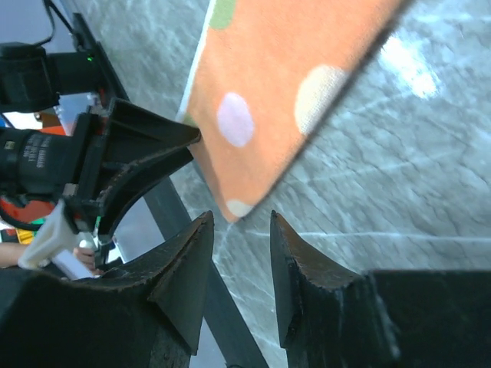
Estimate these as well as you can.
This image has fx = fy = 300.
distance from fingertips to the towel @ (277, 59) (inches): 4.3
